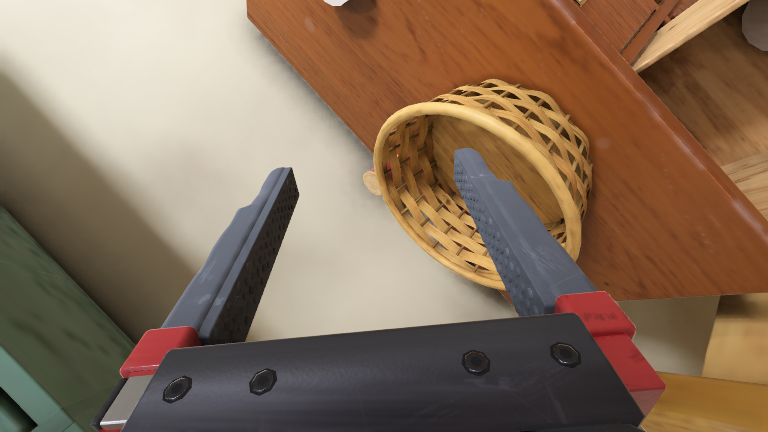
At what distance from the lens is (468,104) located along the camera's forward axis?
20.9 centimetres

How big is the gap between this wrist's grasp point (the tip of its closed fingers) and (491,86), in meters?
0.142

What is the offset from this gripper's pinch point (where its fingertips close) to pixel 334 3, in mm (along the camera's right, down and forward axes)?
(-37, -160, 111)

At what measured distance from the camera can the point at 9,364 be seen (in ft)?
0.496

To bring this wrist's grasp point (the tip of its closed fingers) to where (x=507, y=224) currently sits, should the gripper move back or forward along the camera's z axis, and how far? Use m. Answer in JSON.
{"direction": "back", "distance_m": 0.062}

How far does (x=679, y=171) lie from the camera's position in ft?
0.669

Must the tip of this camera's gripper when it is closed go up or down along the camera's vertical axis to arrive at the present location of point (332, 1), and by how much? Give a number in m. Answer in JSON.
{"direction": "up", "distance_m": 0.161}

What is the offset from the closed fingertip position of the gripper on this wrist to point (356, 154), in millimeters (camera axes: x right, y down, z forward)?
(-32, -60, 266)

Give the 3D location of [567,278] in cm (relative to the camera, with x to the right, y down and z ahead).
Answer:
(4.7, 1.6, 8.2)

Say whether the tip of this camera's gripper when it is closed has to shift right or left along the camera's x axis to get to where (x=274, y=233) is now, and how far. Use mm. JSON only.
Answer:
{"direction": "left", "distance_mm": 38}

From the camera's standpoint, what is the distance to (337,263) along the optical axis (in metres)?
0.381

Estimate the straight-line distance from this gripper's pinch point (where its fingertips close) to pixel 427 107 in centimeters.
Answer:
7.3

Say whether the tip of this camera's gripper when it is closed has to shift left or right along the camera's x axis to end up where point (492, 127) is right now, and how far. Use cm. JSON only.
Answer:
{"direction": "right", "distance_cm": 6.7}

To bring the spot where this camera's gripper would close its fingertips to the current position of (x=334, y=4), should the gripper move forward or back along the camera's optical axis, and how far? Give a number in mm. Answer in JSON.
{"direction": "forward", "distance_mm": 112}

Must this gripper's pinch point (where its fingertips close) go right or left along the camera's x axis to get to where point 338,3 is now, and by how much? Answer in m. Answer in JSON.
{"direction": "left", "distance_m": 0.034}

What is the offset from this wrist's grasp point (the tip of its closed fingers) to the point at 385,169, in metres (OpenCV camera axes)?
(0.006, -0.022, 0.144)

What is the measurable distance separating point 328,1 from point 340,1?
0.61 inches

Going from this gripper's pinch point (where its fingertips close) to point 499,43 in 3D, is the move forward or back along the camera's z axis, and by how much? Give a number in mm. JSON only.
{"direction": "forward", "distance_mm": 61}
